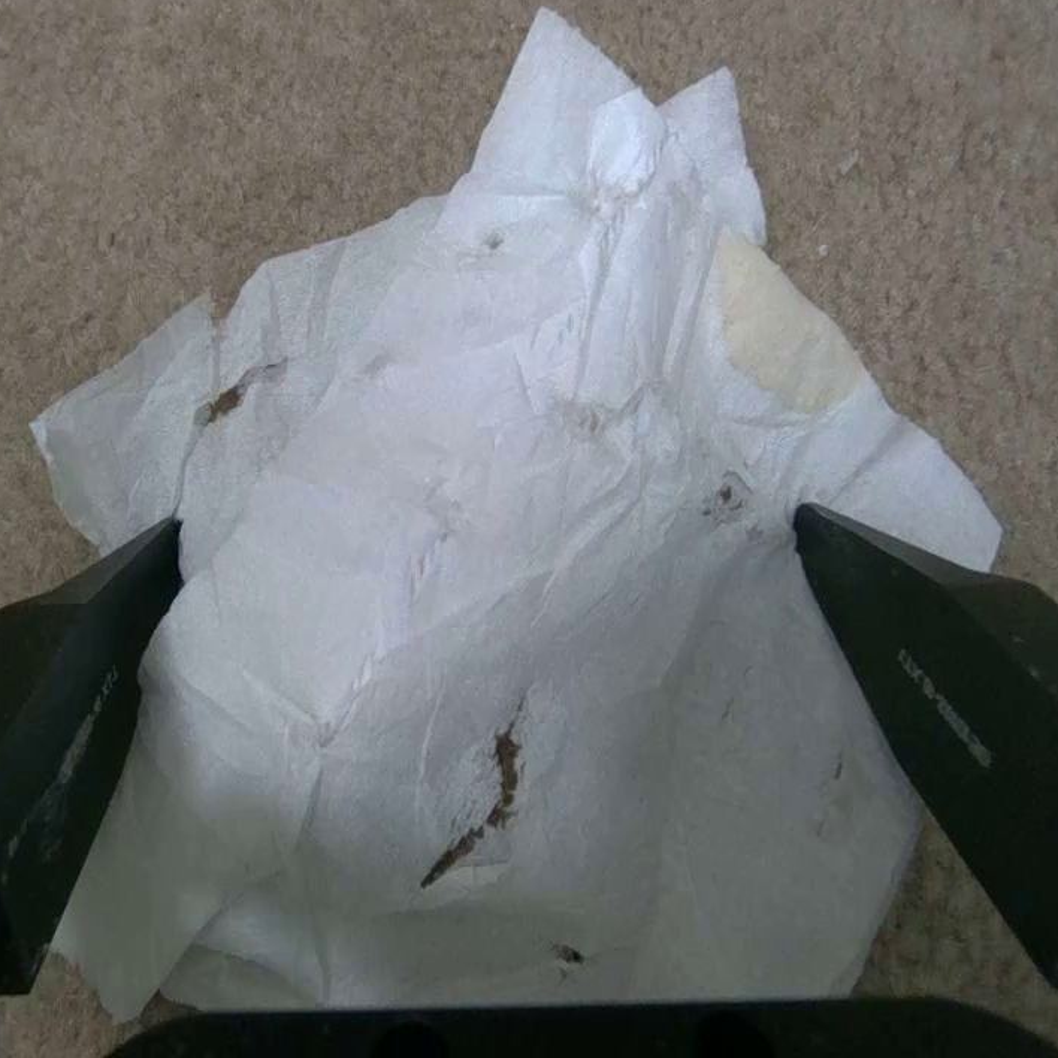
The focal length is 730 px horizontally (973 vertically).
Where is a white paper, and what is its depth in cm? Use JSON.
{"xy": [505, 724], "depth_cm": 9.8}
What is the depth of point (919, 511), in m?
0.108
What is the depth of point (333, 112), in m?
0.137
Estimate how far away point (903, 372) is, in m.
0.120
